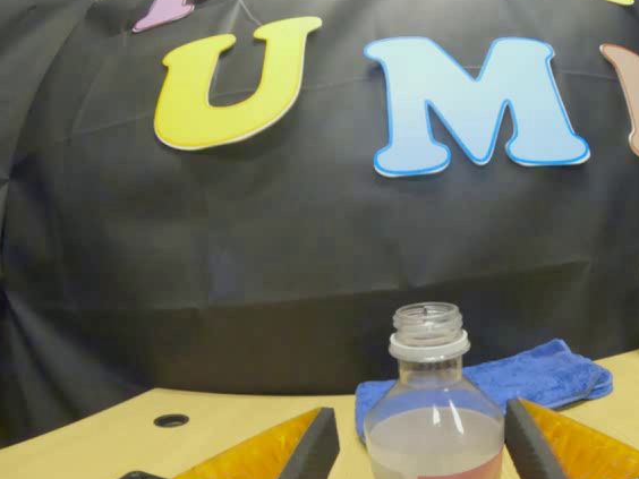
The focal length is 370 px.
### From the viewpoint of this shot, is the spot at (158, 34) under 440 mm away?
nope

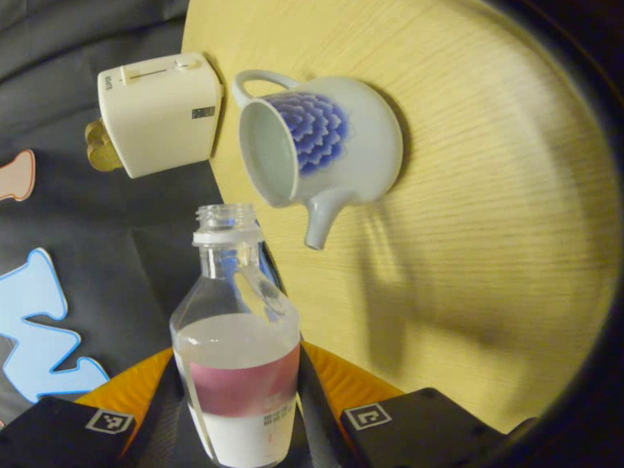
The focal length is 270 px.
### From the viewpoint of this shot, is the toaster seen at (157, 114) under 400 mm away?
yep

